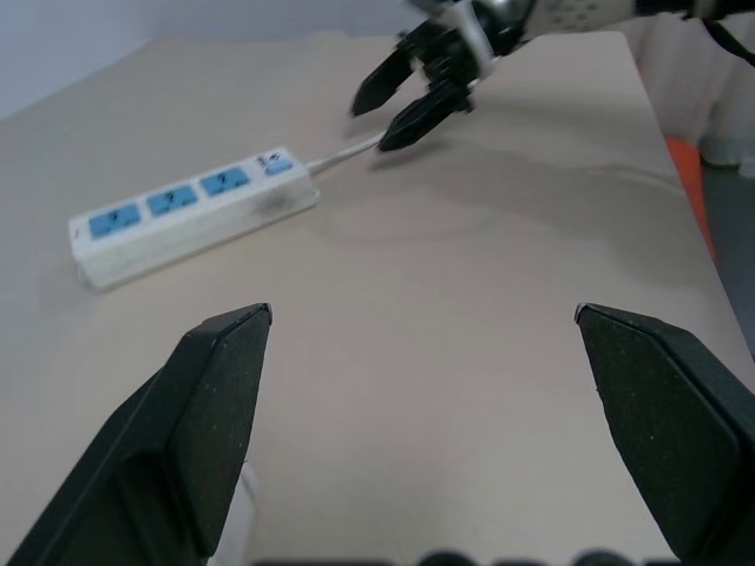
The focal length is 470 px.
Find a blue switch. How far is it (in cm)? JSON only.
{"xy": [229, 179], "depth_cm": 36.2}
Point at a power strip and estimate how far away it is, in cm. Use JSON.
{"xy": [122, 241], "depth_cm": 31.8}
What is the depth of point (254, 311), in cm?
9.6
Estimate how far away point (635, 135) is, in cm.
42.4
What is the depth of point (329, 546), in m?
0.194
